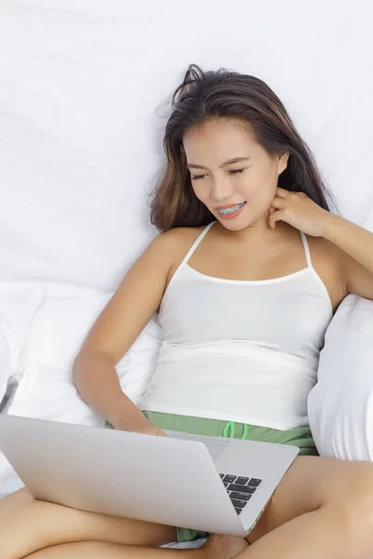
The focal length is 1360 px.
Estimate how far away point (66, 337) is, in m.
2.201
